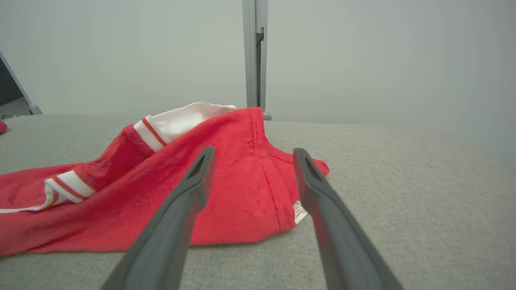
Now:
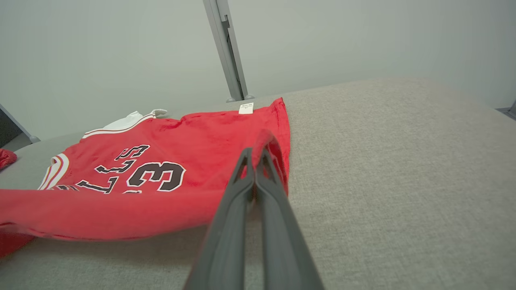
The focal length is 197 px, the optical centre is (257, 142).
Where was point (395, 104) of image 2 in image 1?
[439, 168]
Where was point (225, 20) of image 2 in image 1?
[261, 32]
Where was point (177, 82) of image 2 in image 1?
[196, 83]
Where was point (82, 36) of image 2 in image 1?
[108, 15]
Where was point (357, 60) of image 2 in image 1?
[385, 101]
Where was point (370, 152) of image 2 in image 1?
[417, 226]
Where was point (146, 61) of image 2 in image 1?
[169, 55]
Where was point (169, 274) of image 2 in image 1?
out of view
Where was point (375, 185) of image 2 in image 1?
[425, 276]
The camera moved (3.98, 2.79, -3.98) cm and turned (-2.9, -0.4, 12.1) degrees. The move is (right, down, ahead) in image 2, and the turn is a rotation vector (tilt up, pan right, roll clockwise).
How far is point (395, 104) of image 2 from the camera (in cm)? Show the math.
In image 1: (439, 168)
Lens distortion: too large to triangulate
Estimated depth ≈ 30.1 cm
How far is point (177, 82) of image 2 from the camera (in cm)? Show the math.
In image 1: (196, 83)
Lens distortion: small
Corrected for the turn = (196, 83) rotated by (2.9, 0.4, -12.1) degrees = (184, 86)
Parallax in x = 184 - 177 = 7 px, too small to triangulate
Estimated depth ≈ 69.7 cm
